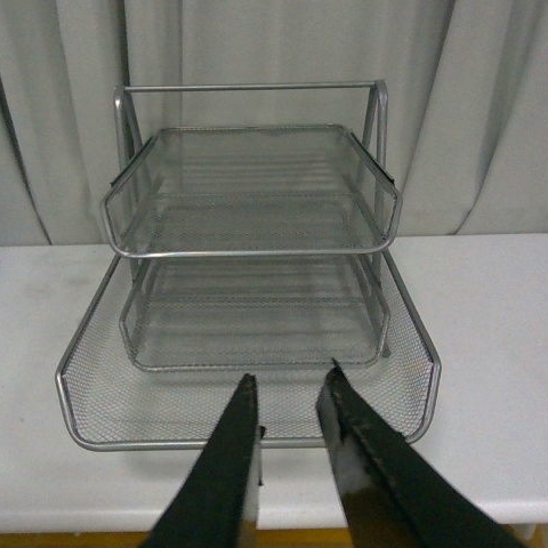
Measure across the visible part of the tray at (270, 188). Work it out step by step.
Actual size: about 25.5 cm
Edges: (108, 193), (395, 188)
Size in pixels = sqrt((395 - 108)^2 + (193 - 188)^2) = 287 px
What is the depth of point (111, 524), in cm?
34.9
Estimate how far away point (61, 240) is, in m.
0.726
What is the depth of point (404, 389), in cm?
31.4
